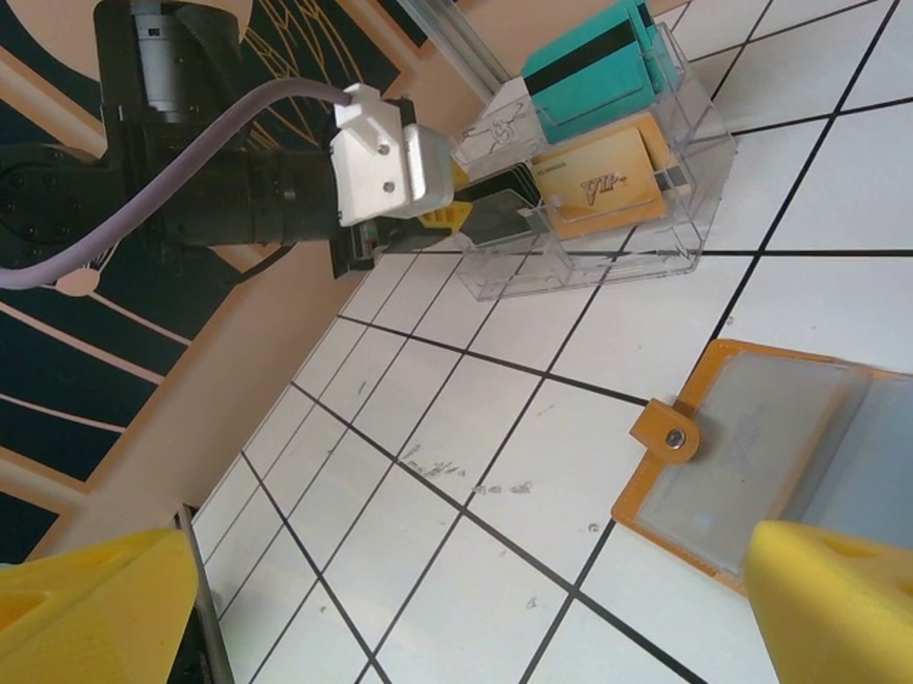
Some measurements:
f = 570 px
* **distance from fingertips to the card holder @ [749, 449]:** 18.4cm
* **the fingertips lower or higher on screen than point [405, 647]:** higher
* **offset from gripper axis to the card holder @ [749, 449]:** right by 11.9cm, down by 6.9cm
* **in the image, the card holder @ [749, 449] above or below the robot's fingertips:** above
